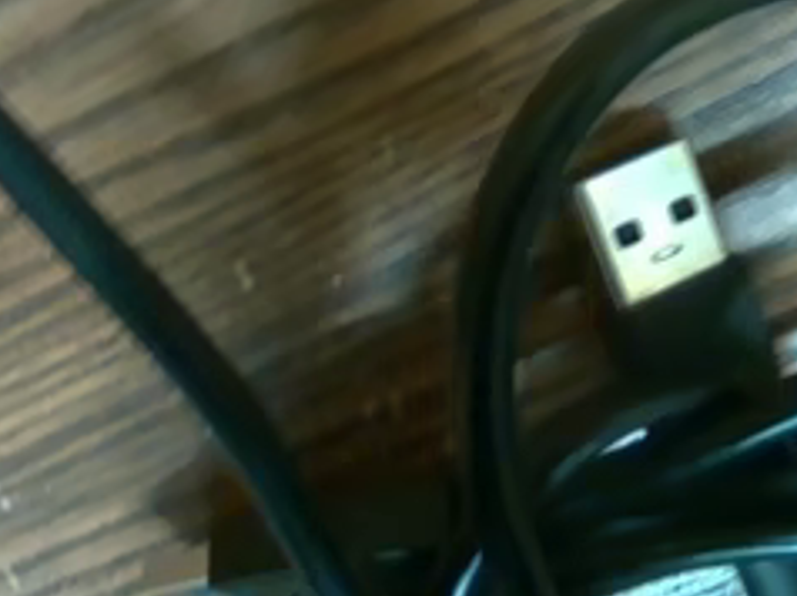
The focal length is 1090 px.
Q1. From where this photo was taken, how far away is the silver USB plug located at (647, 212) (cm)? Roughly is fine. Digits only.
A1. 10

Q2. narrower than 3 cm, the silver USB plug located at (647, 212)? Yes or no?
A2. yes

